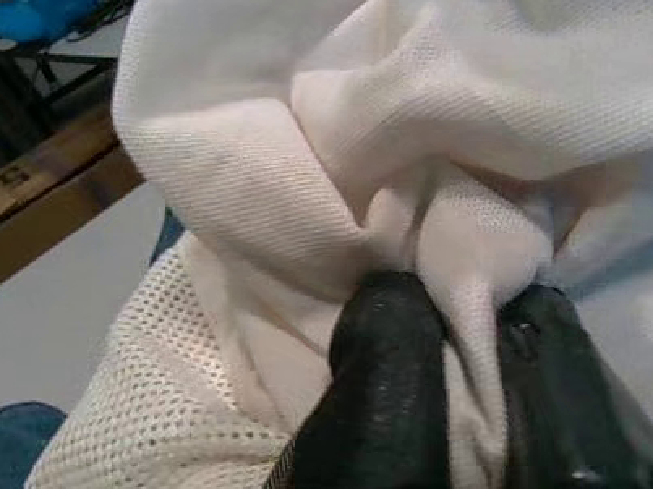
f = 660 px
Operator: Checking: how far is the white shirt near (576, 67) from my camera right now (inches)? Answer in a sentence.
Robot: In camera coordinates, the white shirt near (576, 67) has a depth of 2.8 inches.
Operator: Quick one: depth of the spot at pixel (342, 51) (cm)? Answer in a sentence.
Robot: In this image, the depth of the spot at pixel (342, 51) is roughly 9.7 centimeters.
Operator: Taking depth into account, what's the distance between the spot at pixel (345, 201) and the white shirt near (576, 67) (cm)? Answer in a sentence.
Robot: The Euclidean distance from the spot at pixel (345, 201) to the white shirt near (576, 67) measures 3.4 centimeters.
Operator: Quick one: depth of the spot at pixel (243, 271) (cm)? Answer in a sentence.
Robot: The camera sees the spot at pixel (243, 271) at a depth of 10.0 centimeters.
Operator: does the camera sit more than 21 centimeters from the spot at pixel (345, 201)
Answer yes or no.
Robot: No
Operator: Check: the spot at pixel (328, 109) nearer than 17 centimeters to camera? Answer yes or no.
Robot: Yes
